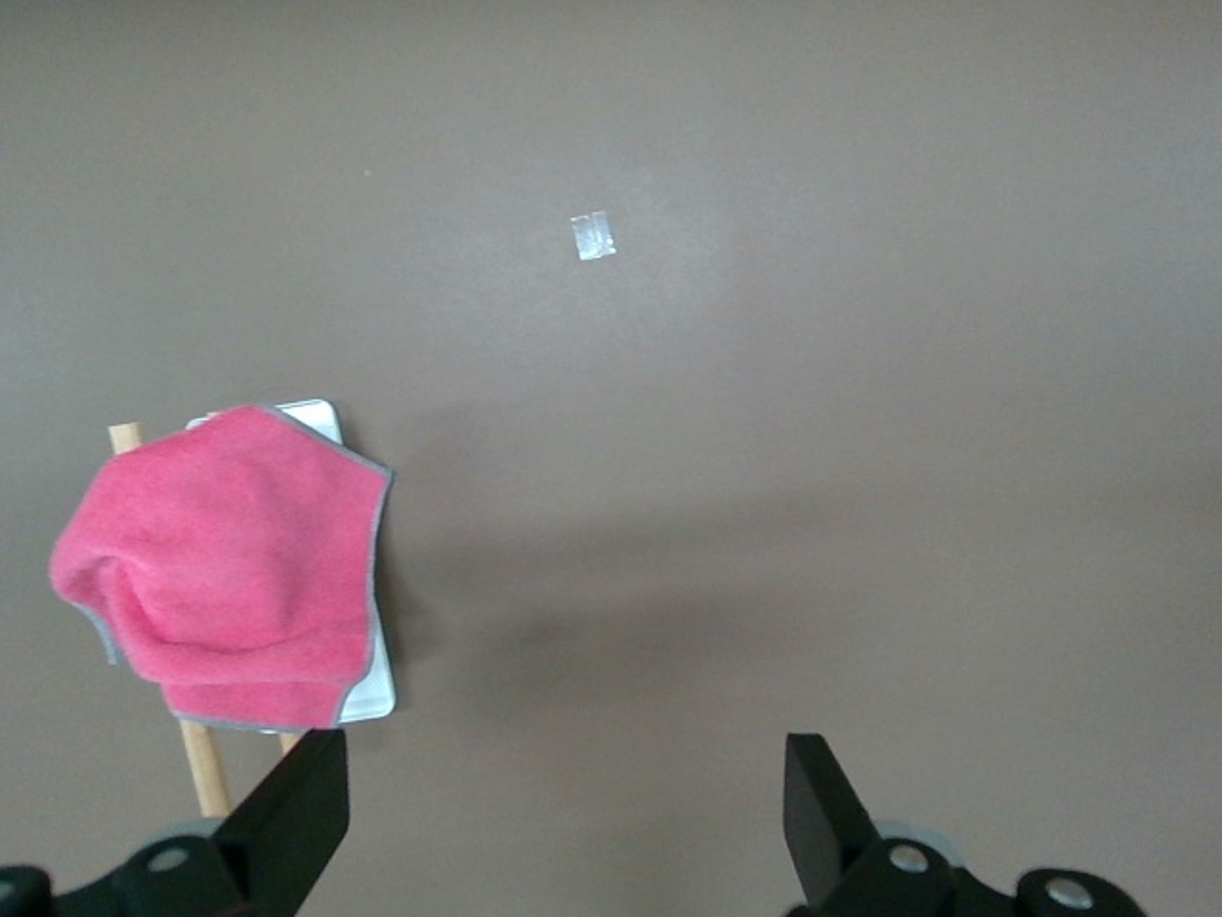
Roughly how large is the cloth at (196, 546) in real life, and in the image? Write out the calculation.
True size: about 17.2 cm
Endpoints: (89, 489), (371, 639)
Size in the image = sqrt((371 - 89)^2 + (639 - 489)^2) = 319 px
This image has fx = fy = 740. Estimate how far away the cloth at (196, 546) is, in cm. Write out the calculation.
Distance = focal length * true size / size in the image = 740 * 17.2 / 319 = 39.9 cm
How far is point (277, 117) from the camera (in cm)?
49.9
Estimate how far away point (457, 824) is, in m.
0.567
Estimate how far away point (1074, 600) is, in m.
0.552
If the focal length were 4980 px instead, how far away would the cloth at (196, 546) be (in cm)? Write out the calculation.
Distance = focal length * true size / size in the image = 4980 * 17.2 / 319 = 268.5 cm
